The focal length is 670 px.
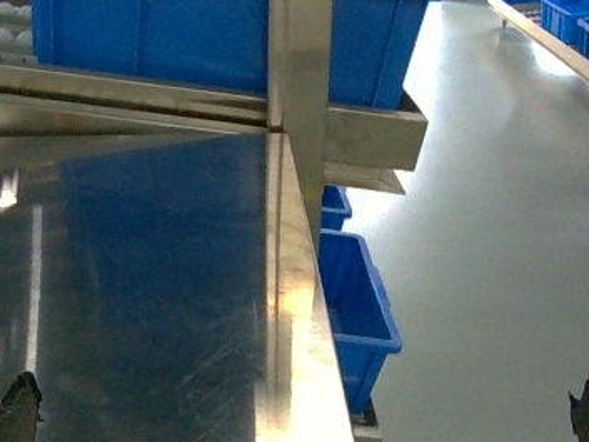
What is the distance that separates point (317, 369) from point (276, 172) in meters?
0.29

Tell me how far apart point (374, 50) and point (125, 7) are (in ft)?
0.98

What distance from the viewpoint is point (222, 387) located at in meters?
0.39

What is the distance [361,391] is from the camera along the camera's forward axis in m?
1.12

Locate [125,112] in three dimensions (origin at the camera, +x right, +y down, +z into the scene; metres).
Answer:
(-0.195, -0.125, 0.759)

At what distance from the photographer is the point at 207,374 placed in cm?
40.0

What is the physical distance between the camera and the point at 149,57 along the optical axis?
802 millimetres

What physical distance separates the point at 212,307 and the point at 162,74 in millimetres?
438

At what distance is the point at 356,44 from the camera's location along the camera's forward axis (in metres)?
0.80

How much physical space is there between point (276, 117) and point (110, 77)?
0.652ft

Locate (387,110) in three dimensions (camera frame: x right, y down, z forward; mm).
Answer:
(114, -136, 838)

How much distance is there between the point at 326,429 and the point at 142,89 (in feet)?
1.69

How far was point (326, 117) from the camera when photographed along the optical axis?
75.0 centimetres

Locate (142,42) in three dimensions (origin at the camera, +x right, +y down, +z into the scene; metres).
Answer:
(-0.183, -0.215, 0.792)

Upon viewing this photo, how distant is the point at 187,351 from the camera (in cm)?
41.9

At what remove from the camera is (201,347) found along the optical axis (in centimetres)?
42.3

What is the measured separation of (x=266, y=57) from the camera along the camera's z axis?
804 millimetres
